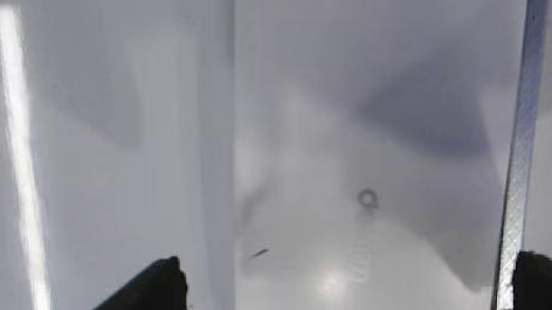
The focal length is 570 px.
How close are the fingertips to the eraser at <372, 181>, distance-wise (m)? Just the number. 0.026
